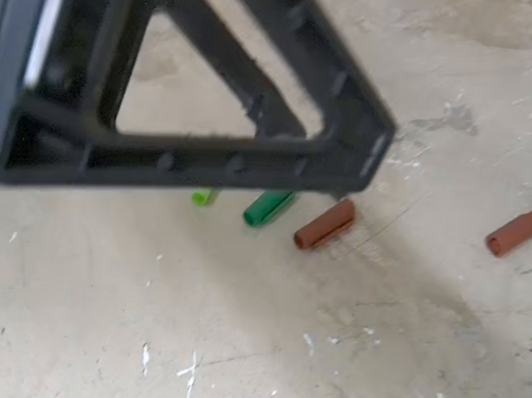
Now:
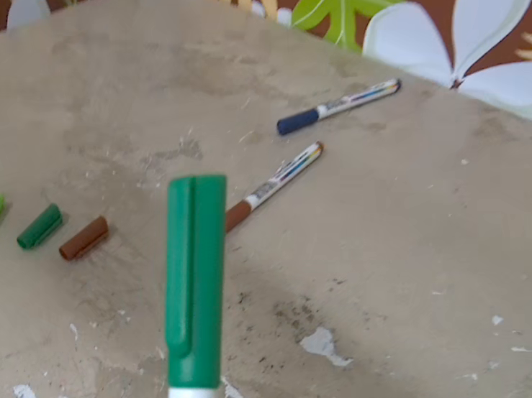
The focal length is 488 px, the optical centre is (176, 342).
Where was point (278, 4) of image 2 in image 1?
out of view
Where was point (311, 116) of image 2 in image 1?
out of view
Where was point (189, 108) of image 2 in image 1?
[459, 63]
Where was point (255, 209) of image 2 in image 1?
out of view
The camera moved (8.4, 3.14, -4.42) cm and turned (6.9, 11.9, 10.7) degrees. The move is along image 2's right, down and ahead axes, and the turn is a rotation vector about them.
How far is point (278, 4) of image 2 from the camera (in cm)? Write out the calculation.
In image 1: out of view, so can't triangulate
Depth by eye ≈ 61.8 cm
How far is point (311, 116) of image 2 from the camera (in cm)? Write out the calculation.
In image 1: out of view, so can't triangulate
Depth by eye ≈ 43.5 cm
